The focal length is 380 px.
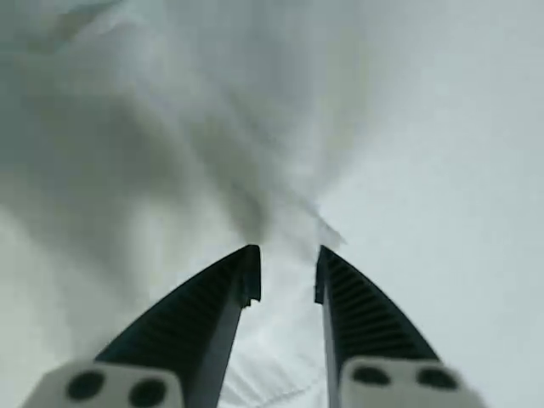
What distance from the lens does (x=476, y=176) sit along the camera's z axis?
0.162 metres

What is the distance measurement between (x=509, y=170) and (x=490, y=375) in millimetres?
115

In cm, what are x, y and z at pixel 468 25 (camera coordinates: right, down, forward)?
(7.3, -6.2, 13.9)

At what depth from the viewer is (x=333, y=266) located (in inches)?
4.72

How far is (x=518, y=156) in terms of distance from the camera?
0.162 meters

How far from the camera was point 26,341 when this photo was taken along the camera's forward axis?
15.7 centimetres

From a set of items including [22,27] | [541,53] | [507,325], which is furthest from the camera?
[507,325]

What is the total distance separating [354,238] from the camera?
0.536 feet

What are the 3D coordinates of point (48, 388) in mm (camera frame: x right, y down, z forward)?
(-39, 34, 70)

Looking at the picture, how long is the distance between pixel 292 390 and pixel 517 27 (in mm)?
181

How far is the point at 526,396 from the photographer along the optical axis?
0.216 metres

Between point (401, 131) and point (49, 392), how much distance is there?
0.136 m

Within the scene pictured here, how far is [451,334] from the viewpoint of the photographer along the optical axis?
0.625 feet

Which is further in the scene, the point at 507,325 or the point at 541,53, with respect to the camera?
the point at 507,325

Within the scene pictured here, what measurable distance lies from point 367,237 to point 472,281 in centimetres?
6.0

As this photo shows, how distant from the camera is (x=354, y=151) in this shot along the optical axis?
150mm

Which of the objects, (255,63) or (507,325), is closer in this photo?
(255,63)

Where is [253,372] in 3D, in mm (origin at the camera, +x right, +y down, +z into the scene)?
(-6, 81, 180)

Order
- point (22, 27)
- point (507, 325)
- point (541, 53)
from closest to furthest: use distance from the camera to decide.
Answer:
point (22, 27) < point (541, 53) < point (507, 325)

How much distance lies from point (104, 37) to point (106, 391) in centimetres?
10.5

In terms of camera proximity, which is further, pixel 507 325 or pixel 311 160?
pixel 507 325

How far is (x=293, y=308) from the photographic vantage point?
17.1cm
